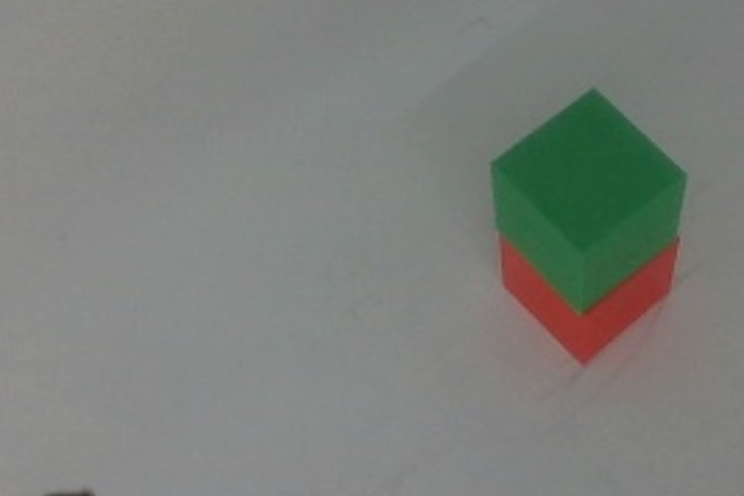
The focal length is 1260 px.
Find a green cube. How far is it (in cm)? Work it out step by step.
Position in the image: (586, 185)
Endpoints: (526, 256), (647, 140)
Size in pixels = sqrt((647 - 526)^2 + (256 - 140)^2) = 168 px
True size ≈ 6.2 cm
Depth = focal length * true size / size in pixels = 1260 * 6.2 / 168 = 46.5 cm
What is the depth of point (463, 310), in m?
0.533
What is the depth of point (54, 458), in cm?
51.7
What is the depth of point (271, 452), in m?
0.509
